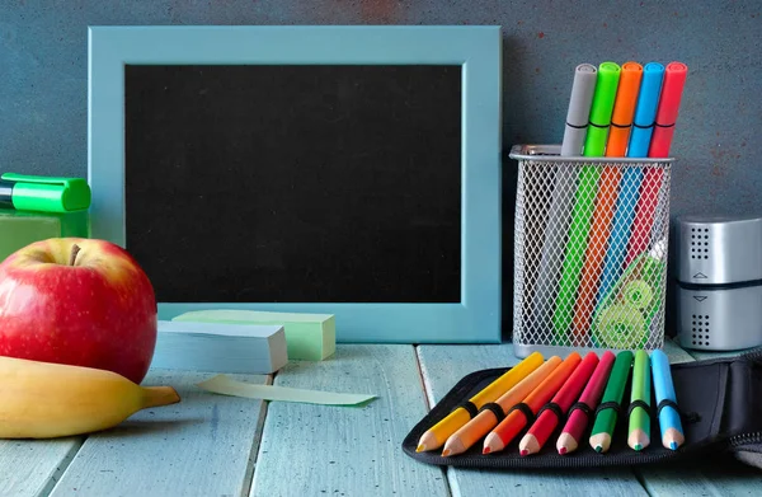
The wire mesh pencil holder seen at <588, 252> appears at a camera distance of 0.840 metres.
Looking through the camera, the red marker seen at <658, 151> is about 0.826 metres away.
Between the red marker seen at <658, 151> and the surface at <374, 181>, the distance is 0.158 metres.
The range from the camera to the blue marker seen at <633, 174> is 0.831 metres.
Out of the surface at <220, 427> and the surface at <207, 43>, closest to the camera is the surface at <220, 427>.
